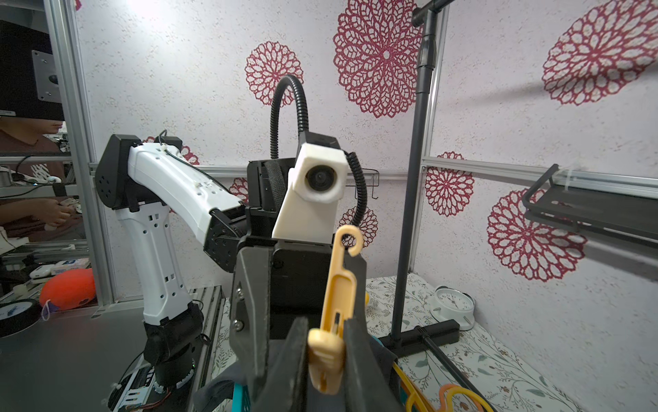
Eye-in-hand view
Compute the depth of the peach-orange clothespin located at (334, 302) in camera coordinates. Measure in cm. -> 8.9cm.
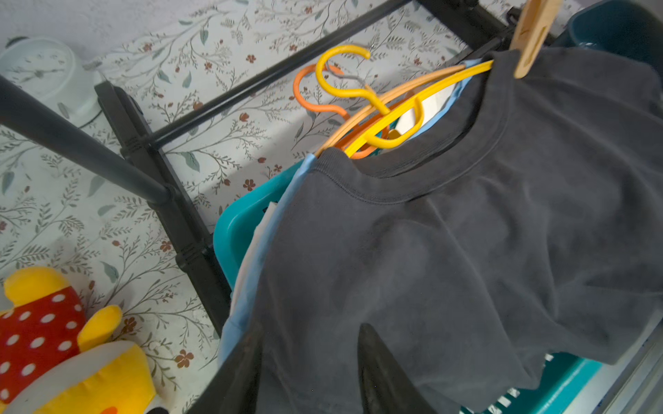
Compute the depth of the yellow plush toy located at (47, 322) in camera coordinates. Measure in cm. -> 22.1cm.
